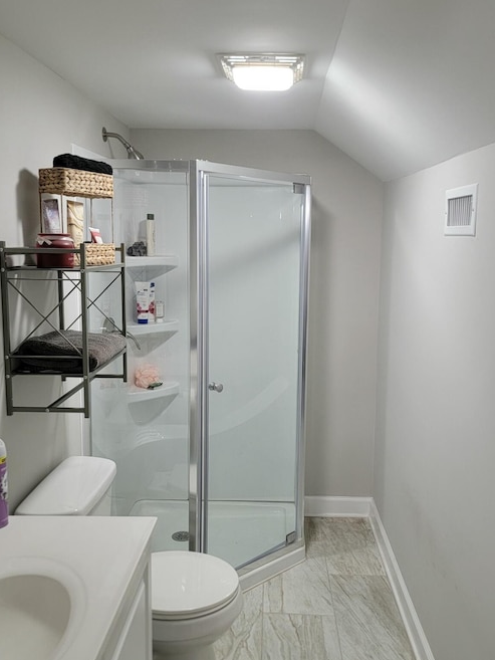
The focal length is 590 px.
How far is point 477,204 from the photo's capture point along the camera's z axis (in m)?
1.75

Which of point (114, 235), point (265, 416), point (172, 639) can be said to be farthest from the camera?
point (265, 416)

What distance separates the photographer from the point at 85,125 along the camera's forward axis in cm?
252

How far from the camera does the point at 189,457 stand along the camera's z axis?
2622mm

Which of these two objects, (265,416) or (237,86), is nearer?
(237,86)

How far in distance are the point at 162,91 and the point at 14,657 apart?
205cm

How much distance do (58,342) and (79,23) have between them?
93cm

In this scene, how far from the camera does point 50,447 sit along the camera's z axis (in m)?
2.18

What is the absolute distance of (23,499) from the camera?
6.43ft

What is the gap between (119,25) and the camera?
167 cm

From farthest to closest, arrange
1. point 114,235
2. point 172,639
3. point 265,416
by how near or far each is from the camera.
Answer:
point 265,416 → point 114,235 → point 172,639

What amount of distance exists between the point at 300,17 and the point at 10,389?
4.47 ft

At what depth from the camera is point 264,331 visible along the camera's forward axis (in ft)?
9.60

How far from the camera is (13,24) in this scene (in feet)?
5.43

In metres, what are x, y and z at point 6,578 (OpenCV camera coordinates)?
(-0.55, 0.57, 1.40)

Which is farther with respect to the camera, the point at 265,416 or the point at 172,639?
the point at 265,416

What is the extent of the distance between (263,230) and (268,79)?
2.66ft

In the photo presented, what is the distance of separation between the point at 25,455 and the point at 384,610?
5.81ft

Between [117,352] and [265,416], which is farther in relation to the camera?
[265,416]

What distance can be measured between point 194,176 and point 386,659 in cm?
210

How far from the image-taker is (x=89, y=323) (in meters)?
2.46

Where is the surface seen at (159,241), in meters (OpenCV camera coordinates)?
(-0.37, -0.37, 2.50)

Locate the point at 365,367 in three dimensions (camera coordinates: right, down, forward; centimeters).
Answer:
(71, 22, 354)
